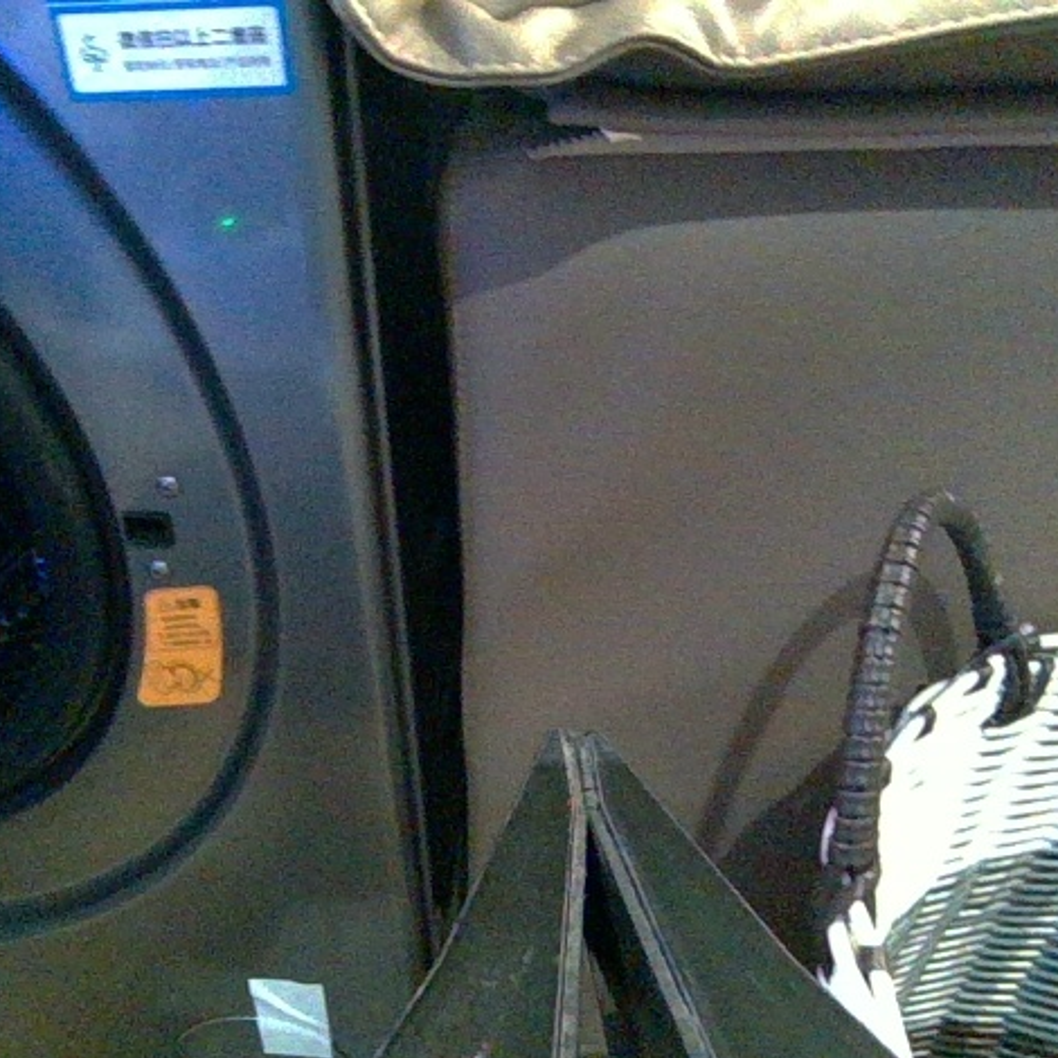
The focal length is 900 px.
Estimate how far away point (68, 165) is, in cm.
27.3
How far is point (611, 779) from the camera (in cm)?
8.8
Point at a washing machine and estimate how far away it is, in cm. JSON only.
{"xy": [273, 451], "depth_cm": 31.9}
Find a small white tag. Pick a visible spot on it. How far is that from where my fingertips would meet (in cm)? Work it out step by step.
Where the fingertips would meet: at (549, 752), depth ~ 10.0 cm
Small white tag: at (291, 1011), depth ~ 49.3 cm
Forward = object depth - fingertip depth = 49.3 - 10.0 = 39.3 cm
Right of the fingertips ~ -11.1 cm
Down from the fingertips ~ 23.2 cm
Straight-line distance = sqrt(forward**2 + right**2 + down**2) = sqrt(39.3**2 + (-11.1)**2 + 23.2**2) = 47.0 cm
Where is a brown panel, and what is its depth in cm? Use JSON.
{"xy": [703, 404], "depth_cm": 31.3}
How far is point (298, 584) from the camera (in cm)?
34.7
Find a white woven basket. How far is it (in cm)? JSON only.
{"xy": [1041, 858], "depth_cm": 39.9}
